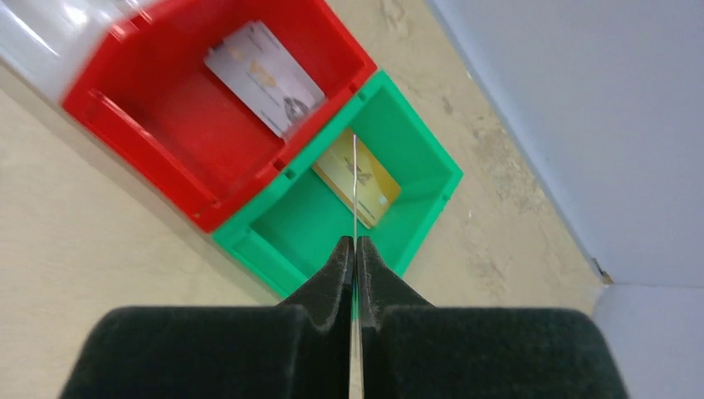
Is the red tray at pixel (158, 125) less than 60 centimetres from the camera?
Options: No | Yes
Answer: Yes
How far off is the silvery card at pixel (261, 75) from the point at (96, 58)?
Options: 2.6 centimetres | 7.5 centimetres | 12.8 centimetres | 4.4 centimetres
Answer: 12.8 centimetres
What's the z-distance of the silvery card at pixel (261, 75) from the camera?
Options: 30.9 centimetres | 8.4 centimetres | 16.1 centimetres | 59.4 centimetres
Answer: 30.9 centimetres
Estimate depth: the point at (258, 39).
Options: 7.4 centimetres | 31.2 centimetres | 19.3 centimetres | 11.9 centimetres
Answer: 31.2 centimetres
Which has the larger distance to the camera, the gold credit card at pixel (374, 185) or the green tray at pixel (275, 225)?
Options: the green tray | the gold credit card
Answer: the gold credit card
